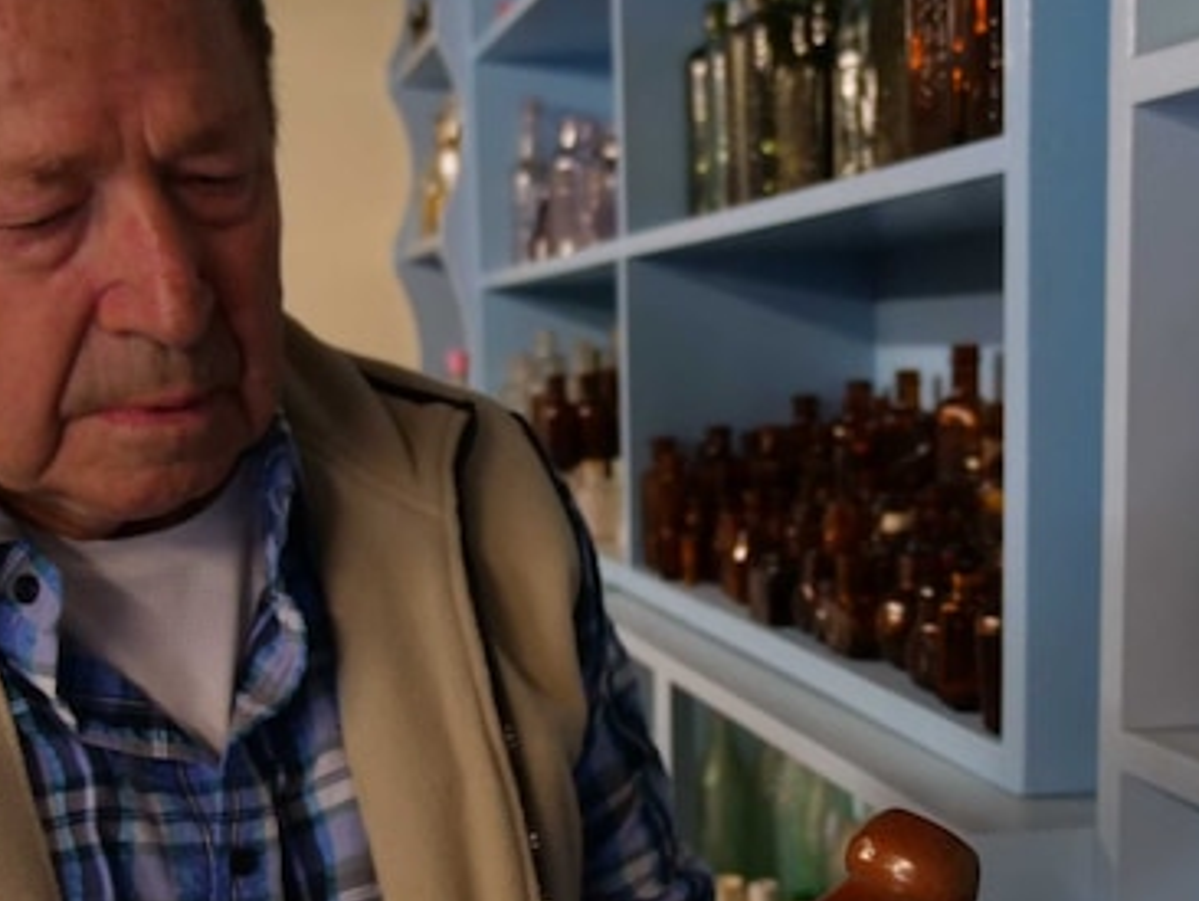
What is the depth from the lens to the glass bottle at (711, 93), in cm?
197.9
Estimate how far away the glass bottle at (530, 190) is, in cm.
276.6
